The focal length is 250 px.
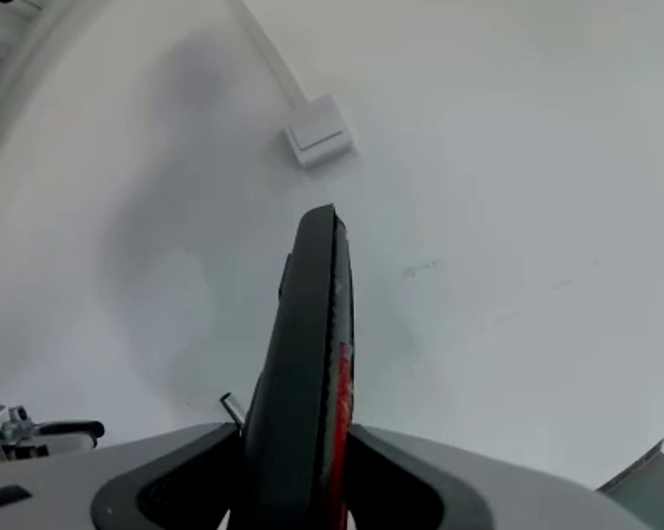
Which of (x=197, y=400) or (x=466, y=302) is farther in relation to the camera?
(x=197, y=400)

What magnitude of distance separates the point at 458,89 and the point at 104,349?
1019 millimetres

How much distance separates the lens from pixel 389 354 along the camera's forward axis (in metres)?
0.47

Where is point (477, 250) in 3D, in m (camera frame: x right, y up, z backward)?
(0.261, 0.030, -0.437)

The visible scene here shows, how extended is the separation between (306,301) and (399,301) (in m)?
0.37

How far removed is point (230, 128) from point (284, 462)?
517mm

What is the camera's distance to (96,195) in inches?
18.02

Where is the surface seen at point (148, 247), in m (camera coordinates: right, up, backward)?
(-0.394, 0.049, -0.467)

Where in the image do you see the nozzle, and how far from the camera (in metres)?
(306, 383), 0.088 metres

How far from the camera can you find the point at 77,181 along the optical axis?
0.46 m

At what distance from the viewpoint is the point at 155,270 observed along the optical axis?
0.47m

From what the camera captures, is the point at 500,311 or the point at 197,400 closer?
the point at 500,311

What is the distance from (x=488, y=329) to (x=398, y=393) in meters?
0.22

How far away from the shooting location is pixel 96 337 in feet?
1.67

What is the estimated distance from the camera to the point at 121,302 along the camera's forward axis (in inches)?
19.23

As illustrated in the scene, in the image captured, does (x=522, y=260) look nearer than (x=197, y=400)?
Yes

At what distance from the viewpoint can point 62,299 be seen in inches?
19.78

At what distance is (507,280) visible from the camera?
1.444ft
